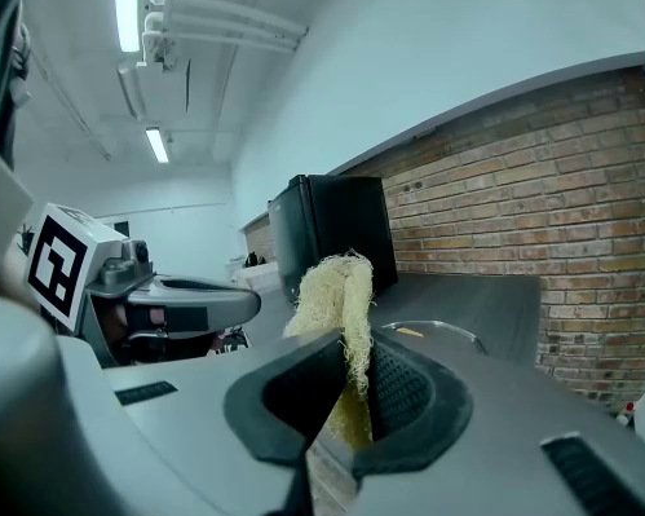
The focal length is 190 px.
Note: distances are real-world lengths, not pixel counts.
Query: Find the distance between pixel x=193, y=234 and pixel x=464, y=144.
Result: ~444.0 centimetres.
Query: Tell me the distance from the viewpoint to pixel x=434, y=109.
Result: ~52.5 centimetres.
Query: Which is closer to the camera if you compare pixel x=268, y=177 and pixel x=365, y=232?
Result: Pixel x=365, y=232.
